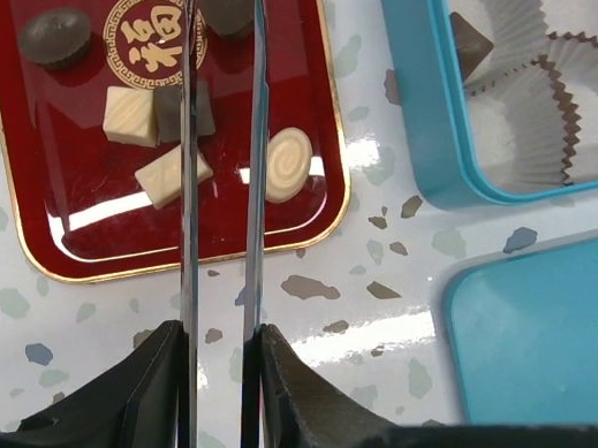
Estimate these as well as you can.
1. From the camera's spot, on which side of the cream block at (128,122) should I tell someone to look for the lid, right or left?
right
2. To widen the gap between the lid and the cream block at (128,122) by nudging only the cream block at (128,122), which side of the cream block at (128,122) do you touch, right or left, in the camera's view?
right
